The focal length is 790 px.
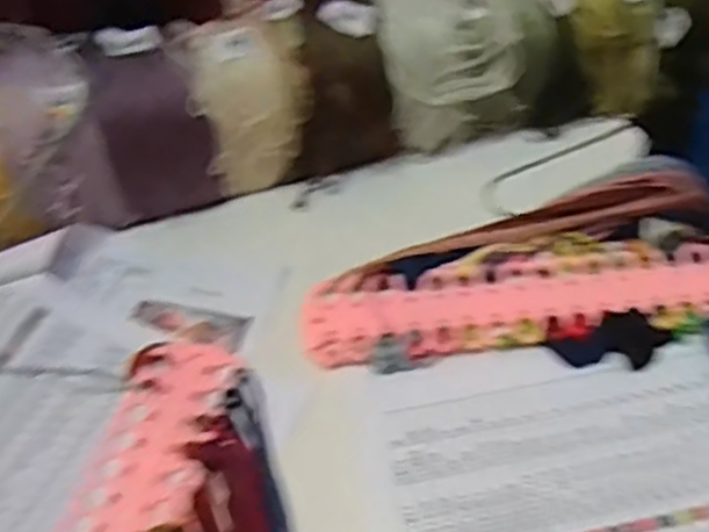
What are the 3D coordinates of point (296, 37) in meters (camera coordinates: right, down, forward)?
(-0.032, -0.134, 0.492)

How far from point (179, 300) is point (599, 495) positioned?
27.1 centimetres

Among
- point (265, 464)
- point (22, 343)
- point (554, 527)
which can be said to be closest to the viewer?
point (554, 527)

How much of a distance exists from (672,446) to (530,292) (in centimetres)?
11.9

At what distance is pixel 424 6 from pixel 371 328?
0.198m

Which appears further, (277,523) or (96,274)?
(96,274)

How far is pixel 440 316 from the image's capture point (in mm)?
454

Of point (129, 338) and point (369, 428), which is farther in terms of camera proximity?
point (129, 338)

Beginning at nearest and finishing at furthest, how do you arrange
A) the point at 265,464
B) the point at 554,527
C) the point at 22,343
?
the point at 554,527, the point at 265,464, the point at 22,343

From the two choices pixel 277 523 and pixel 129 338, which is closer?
pixel 277 523

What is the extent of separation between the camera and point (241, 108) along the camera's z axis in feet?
1.618

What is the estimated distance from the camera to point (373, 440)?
42.0 centimetres

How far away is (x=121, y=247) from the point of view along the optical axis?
528 millimetres

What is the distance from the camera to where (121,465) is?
430 mm

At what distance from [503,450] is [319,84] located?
0.240 meters

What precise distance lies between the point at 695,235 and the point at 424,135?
18.6cm

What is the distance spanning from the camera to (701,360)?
0.420m

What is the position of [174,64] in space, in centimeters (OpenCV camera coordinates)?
(-10.1, -11.6, 49.4)

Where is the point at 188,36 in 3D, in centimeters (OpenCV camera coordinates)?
(-9.4, -13.4, 50.1)

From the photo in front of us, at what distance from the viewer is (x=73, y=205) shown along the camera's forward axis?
0.502 m

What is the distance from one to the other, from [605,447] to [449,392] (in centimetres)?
9.0

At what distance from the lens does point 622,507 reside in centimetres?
37.8

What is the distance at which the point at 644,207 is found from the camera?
0.475 meters
